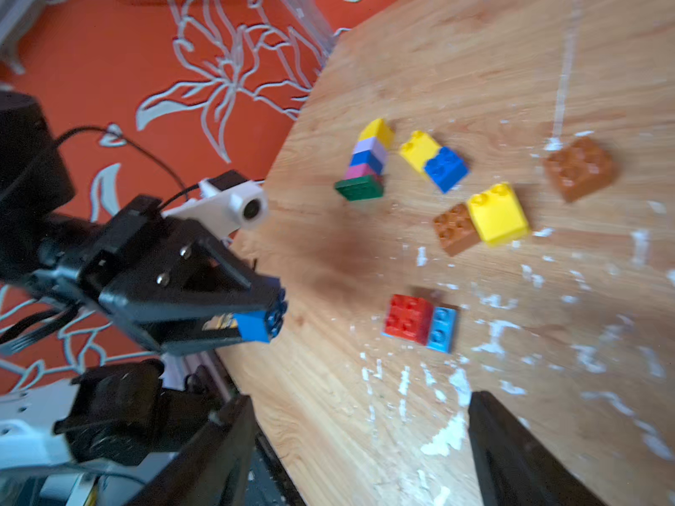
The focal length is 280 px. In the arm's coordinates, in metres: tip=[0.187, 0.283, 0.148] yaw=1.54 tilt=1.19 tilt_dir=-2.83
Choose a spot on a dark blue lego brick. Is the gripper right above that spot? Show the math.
Dark blue lego brick: pixel (446, 169)
Going straight down, the gripper lands at: (498, 432)
Offset right in the image ≈ 0.011 m (as if seen from straight overhead; perspective puts the point's pixel left of the landing spot)
Offset up in the image ≈ 0.202 m
Image right, in the arm's axes = (cos(yaw), sin(yaw)) = (cos(1.54), sin(1.54)) = (0.031, 1.000)
Image up, in the arm's axes = (-sin(yaw), cos(yaw)) = (-1.000, 0.031)
Move = offset right · image right + offset up · image up = 0.011 · (0.031, 1.000) + 0.202 · (-1.000, 0.031) = (-0.202, 0.017) m
Goal = tip + move = (0.187, 0.283) + (-0.202, 0.017) = (-0.015, 0.300) m
Length of the move = √((-0.202)² + 0.017²) = 0.203 m
Lined up (within 0.02 m)? 0.203 ≥ 0.02, so no
